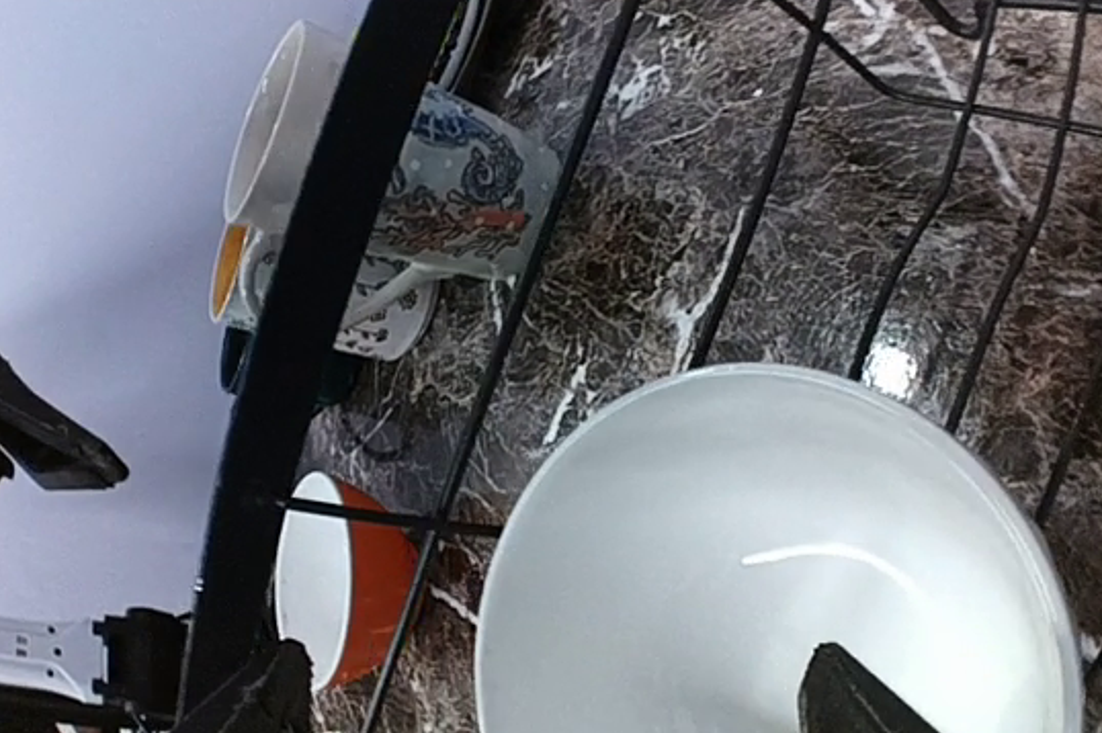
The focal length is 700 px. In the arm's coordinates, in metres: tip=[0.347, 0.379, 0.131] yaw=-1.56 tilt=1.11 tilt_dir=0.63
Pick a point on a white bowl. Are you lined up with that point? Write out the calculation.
White bowl: at (744, 514)
Going straight down, the gripper lands at: (884, 623)
Error right in the picture ~ 0.001 m
Error up in the picture ~ 0.028 m
Picture right, in the arm's axes = (cos(yaw), sin(yaw)) = (cos(-1.56), sin(-1.56)) = (0.011, -1.000)
Picture up, in the arm's axes = (-sin(yaw), cos(yaw)) = (1.000, 0.011)
Move = error right * picture right + error up * picture up = 0.001 * (0.011, -1.000) + 0.028 * (1.000, 0.011) = (0.028, -0.001) m
New position = tip + move = (0.347, 0.379) + (0.028, -0.001) = (0.375, 0.378) m
Length of the move = sqrt(0.028**2 + (-0.001)**2) = 0.028 m
Lined up (within 0.02 m)? 0.028 >= 0.02, so no
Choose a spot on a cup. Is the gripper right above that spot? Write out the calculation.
Cup: at (465, 201)
Going straight down, the gripper lands at: (884, 623)
Error right in the picture ~ -0.137 m
Error up in the picture ~ 0.172 m
Picture right, in the arm's axes = (cos(yaw), sin(yaw)) = (cos(-1.56), sin(-1.56)) = (0.011, -1.000)
Picture up, in the arm's axes = (-sin(yaw), cos(yaw)) = (1.000, 0.011)
Move = error right * picture right + error up * picture up = -0.137 * (0.011, -1.000) + 0.172 * (1.000, 0.011) = (0.170, 0.139) m
New position = tip + move = (0.347, 0.379) + (0.170, 0.139) = (0.517, 0.518) m
Length of the move = sqrt(0.170**2 + 0.139**2) = 0.220 m
Lined up (within 0.02 m)? 0.220 >= 0.02, so no
